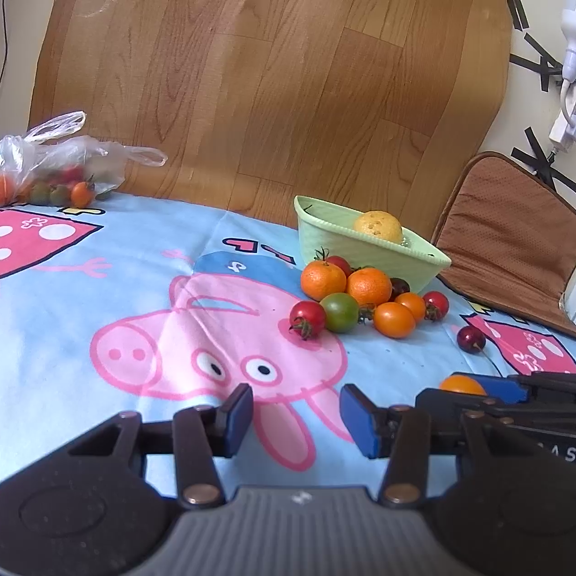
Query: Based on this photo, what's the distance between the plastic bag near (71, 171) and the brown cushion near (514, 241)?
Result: 69.8 cm
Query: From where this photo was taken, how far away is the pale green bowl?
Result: 30.0 cm
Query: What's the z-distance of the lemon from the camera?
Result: 41.2 cm
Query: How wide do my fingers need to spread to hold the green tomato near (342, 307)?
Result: 2.4 cm
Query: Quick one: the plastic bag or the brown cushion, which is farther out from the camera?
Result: the brown cushion
